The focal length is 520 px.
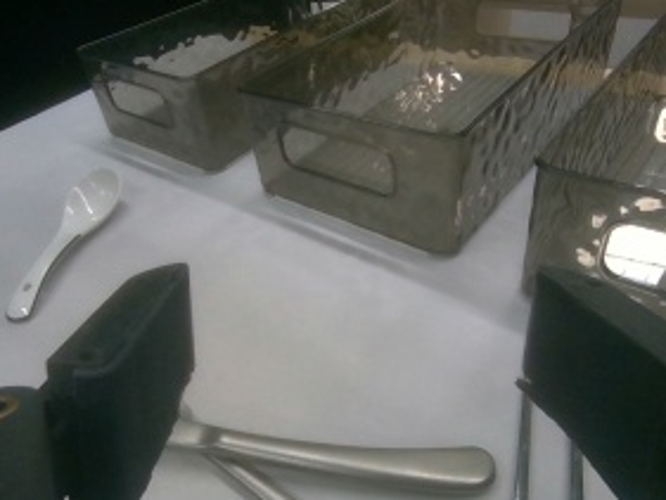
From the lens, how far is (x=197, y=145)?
1.249 ft

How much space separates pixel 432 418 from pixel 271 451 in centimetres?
6.9

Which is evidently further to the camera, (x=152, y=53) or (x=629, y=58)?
(x=152, y=53)

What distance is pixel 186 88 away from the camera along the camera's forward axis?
34.8 cm

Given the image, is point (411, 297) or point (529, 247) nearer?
point (529, 247)

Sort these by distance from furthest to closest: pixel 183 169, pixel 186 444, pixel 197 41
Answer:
1. pixel 197 41
2. pixel 183 169
3. pixel 186 444

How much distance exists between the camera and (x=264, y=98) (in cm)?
30.4

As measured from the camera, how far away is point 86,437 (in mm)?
64

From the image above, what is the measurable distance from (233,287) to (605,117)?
0.731ft

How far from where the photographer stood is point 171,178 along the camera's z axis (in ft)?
1.29

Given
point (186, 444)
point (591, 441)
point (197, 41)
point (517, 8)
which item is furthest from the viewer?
point (197, 41)

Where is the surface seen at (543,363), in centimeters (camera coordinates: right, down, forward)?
(3.8, 2.0, 9.3)

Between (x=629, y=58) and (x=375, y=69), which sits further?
(x=375, y=69)

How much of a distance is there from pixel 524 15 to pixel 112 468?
480 millimetres

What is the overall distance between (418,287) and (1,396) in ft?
0.76

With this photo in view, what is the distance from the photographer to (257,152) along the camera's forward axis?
13.52 inches

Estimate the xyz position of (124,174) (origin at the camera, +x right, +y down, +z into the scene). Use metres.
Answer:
(-0.167, -0.061, 0.407)

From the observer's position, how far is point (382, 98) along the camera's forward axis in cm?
44.8

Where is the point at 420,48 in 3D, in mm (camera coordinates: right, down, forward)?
(78, -181, 469)

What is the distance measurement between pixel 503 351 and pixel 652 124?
238 mm

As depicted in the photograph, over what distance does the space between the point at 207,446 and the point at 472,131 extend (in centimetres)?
18.5

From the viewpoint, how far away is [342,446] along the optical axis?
0.674ft

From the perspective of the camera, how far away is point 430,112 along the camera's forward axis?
42.5 cm
